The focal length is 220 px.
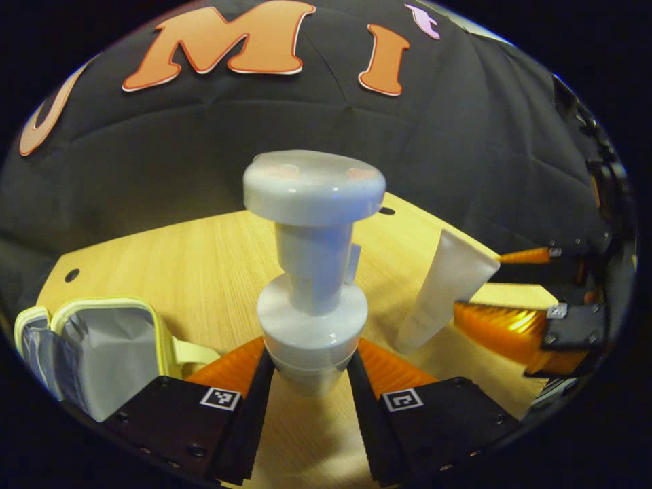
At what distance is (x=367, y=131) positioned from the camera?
53.2 centimetres

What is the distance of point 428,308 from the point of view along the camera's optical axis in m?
0.190

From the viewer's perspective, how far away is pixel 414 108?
506mm

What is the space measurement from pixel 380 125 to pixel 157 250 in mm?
680

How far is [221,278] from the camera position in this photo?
0.341 m

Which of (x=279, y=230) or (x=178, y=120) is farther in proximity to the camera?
(x=178, y=120)

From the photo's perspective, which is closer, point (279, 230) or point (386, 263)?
point (279, 230)

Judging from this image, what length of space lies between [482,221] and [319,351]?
0.877m

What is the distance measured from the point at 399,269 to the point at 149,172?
1.893ft

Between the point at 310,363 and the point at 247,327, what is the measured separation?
0.210m

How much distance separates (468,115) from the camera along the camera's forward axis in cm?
48.1

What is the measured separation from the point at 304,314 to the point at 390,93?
2.210 feet

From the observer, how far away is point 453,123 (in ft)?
1.704

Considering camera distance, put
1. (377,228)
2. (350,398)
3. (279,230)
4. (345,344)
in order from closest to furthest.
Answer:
(279,230), (345,344), (350,398), (377,228)

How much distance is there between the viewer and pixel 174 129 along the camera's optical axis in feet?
1.014

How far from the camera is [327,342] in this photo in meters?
0.079

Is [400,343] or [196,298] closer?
[400,343]

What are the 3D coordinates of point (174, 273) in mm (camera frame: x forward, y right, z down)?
(336, -286, 62)

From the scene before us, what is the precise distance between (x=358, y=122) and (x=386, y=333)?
580mm

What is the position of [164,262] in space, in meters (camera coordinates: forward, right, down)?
(0.359, -0.332, 0.041)

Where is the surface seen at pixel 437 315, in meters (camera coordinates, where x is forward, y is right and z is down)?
(0.182, 0.110, 0.077)

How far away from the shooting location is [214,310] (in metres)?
0.279

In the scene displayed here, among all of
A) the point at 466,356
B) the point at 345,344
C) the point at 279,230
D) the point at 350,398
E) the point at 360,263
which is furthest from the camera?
the point at 360,263
